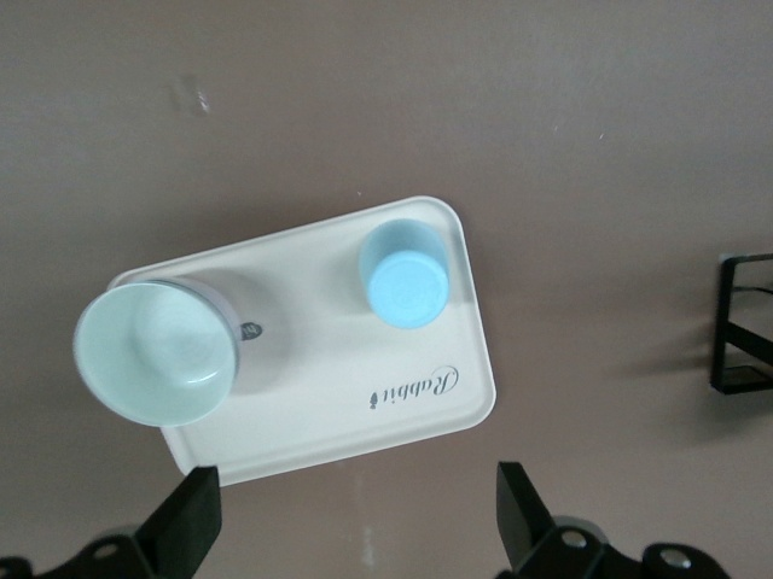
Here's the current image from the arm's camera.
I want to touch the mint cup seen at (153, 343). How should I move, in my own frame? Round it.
left 7 in, up 0 in and forward 9 in
